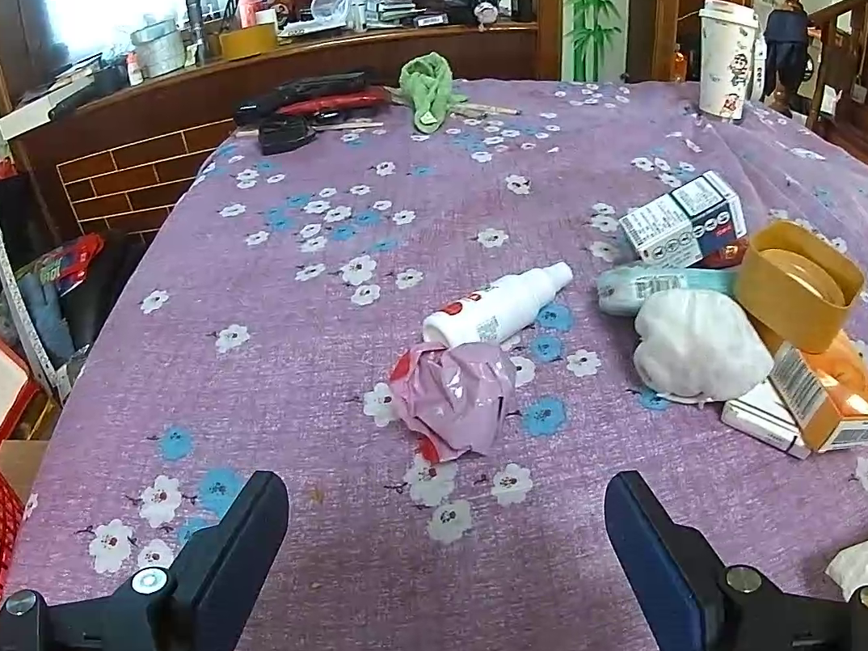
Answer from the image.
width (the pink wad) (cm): 5.1
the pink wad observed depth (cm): 19.8
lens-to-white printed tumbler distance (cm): 50.1
